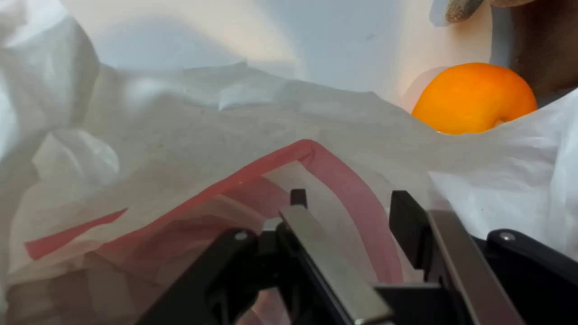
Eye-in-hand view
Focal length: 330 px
The straight-line distance between point [313, 262] and the orange at [474, 97] is 18.6 centimeters.
Relative to the camera, the orange at [474, 97] sits at a depth of 21.9 centimeters.
Along the camera's viewing axis, point [142, 29] is 19.1 centimeters out.
